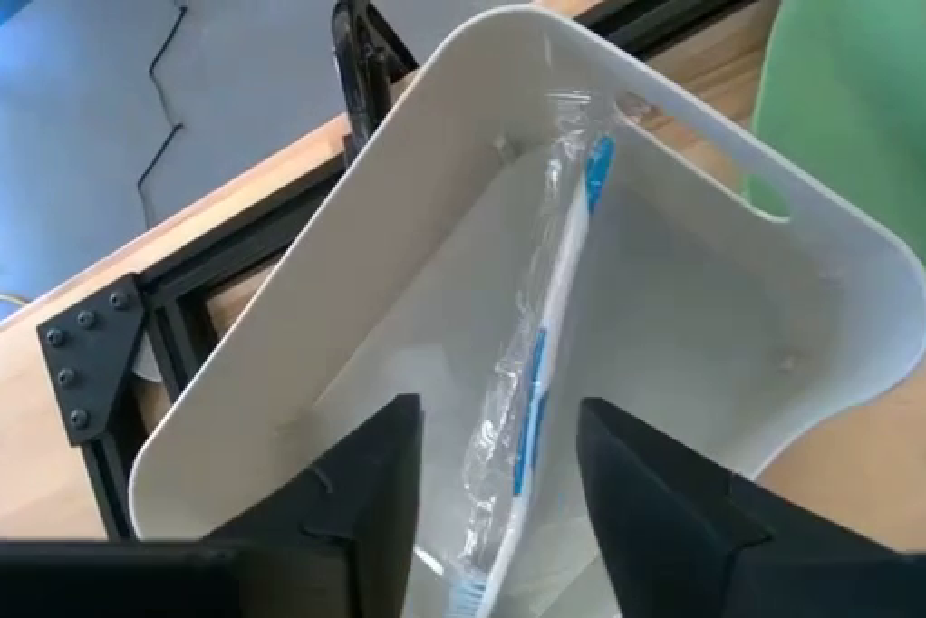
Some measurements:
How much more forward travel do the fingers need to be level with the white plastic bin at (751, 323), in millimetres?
92 mm
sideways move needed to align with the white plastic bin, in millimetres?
right by 94 mm
